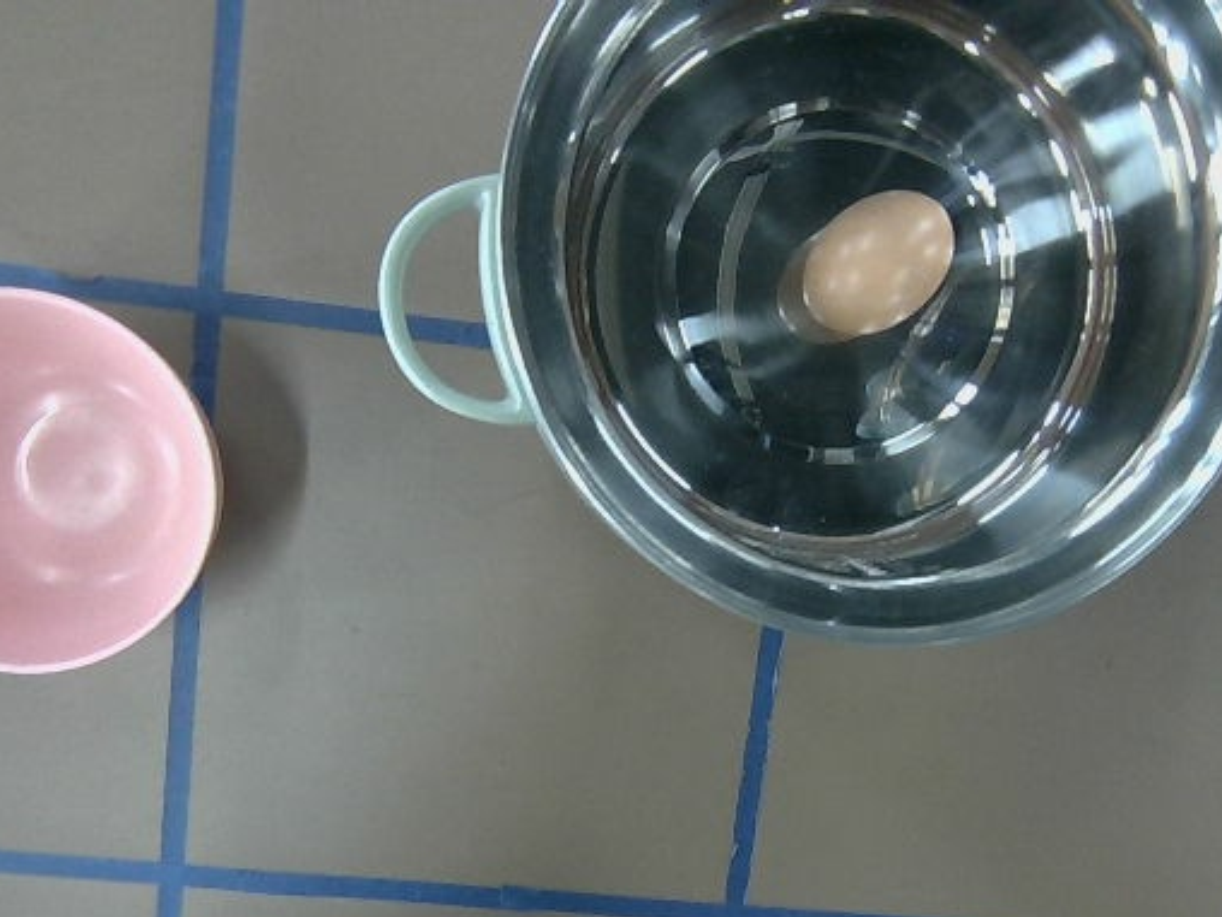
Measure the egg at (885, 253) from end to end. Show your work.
Actual span ≈ 5.6 cm
Edge pixels: (816, 323), (937, 202)
Span in the image = √((937 - 816)² + (323 - 202)²) = 171 px
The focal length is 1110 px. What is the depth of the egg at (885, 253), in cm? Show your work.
Distance from the camera = focal length · actual span / span in the image = 1110 · 5.6 / 171 = 36.4 cm
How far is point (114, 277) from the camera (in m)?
0.43
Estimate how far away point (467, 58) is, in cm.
42.5
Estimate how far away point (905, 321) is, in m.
0.41
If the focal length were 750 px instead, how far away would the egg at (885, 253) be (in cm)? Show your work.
Distance from the camera = focal length · actual span / span in the image = 750 · 5.6 / 171 = 24.6 cm
